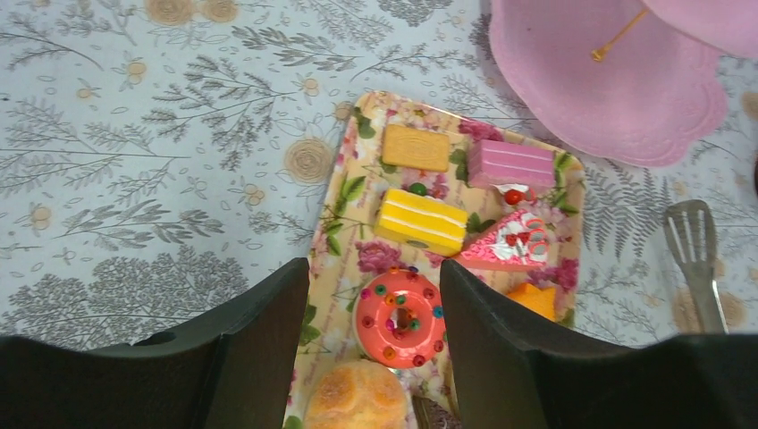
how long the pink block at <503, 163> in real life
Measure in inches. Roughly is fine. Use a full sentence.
Taking its longest dimension, the pink block at <503, 163> measures about 3 in.
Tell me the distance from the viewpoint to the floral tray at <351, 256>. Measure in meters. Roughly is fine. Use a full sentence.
The distance between the lens and the floral tray at <351, 256> is 0.29 m.
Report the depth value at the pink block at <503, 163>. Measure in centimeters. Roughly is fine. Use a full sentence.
The camera is separated from the pink block at <503, 163> by 31 cm.
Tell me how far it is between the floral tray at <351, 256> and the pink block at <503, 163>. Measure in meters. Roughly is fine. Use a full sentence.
The pink block at <503, 163> lies at a distance from the floral tray at <351, 256> of about 0.14 m.
